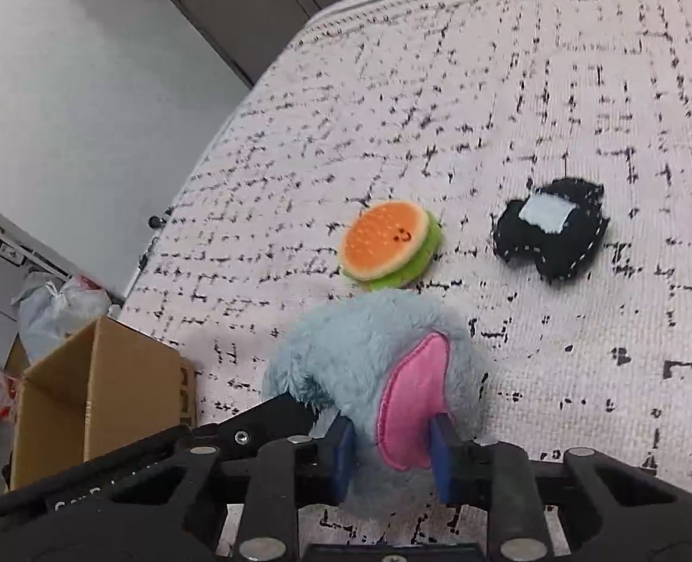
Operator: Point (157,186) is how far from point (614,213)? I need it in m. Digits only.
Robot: 1.467
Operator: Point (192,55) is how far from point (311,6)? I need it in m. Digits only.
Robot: 0.506
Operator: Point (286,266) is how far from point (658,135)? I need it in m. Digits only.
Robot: 0.266
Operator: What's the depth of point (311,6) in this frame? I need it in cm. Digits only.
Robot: 118.8
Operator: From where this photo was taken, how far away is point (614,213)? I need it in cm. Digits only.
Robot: 20.0
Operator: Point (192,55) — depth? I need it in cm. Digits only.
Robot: 142.1
